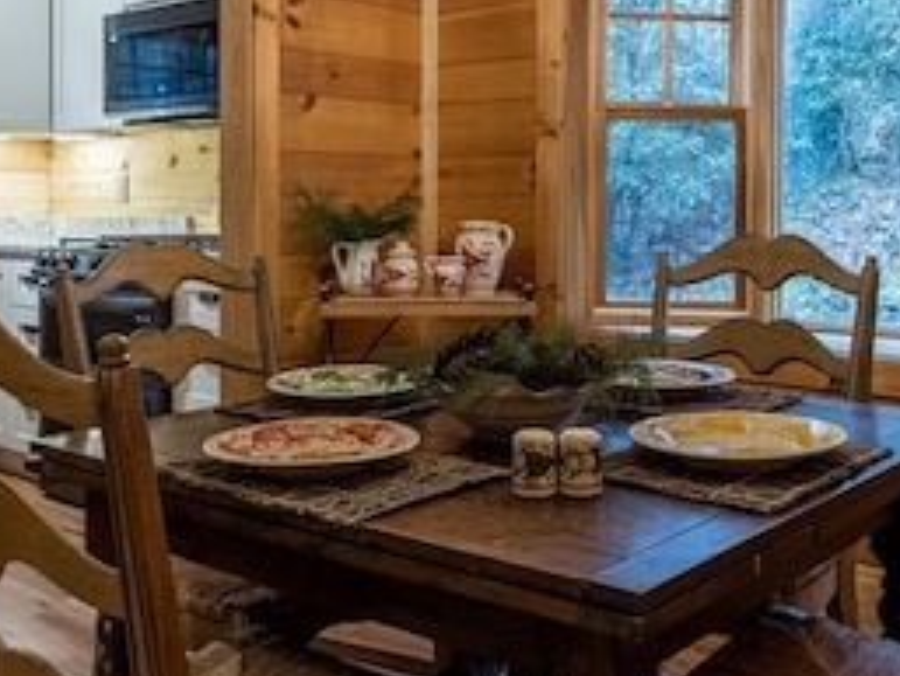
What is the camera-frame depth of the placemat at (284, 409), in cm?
191.4
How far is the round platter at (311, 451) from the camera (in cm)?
155.8
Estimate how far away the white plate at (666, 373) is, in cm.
197.9
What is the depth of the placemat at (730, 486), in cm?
148.5
